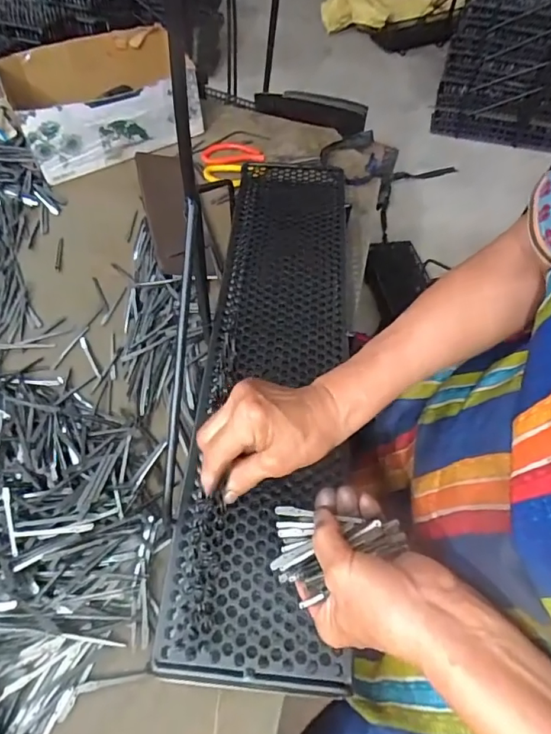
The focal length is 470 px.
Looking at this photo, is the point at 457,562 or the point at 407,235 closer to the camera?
the point at 457,562

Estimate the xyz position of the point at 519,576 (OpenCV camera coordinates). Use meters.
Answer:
(0.143, 0.121, 0.292)

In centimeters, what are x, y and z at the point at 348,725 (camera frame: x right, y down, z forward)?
(6.1, 29.9, 42.3)

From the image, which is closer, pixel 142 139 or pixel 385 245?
pixel 142 139

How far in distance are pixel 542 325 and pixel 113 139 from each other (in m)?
0.689

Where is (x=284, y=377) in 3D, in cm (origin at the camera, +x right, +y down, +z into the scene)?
(0.9, 0.8, 47.0)

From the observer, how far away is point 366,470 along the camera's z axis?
539 mm

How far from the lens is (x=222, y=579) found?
378 millimetres

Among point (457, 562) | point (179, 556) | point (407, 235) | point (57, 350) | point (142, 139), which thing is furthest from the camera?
point (407, 235)

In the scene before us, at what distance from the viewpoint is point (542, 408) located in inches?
10.80

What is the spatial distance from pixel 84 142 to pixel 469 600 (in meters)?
0.760

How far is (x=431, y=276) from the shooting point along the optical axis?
1259 mm

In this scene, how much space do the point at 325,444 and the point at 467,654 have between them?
5.81 inches

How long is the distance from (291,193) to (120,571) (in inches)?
19.45

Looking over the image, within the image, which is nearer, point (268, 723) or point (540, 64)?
point (268, 723)

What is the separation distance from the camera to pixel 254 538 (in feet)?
1.284

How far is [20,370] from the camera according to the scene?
549 millimetres

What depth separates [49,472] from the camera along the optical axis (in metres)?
0.456

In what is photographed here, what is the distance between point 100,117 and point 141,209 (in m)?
0.150

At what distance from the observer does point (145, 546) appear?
1.447 ft

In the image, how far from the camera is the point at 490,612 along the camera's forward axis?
0.290 m

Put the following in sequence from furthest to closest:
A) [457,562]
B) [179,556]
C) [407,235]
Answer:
1. [407,235]
2. [179,556]
3. [457,562]

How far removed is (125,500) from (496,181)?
5.102 feet
